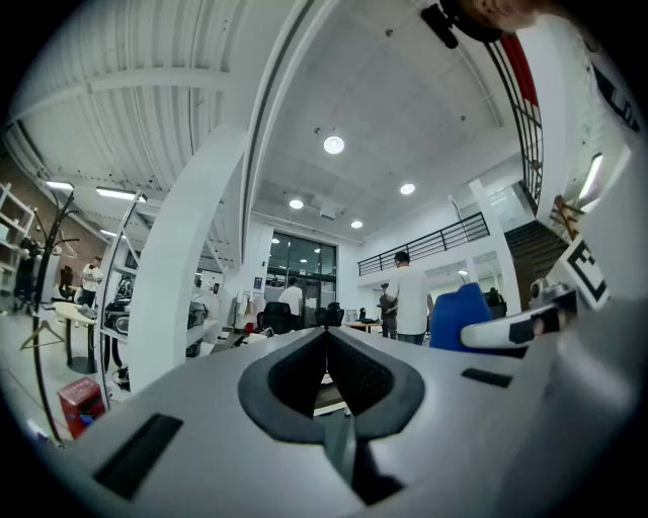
Say which is more distant from the camera: point (235, 185) or point (318, 178).
point (318, 178)
Say which is more distant from the camera: point (340, 122) or point (337, 174).
point (337, 174)
Say which is more distant from the camera: point (432, 224) or point (335, 138).
point (432, 224)
Point (361, 114) is how far from the camera?
~10.8 feet
In three-dimensional space, how far apart are point (335, 138) and point (340, 122)?
~3.0 feet
distance point (235, 185) and point (361, 114)
~13.3 feet
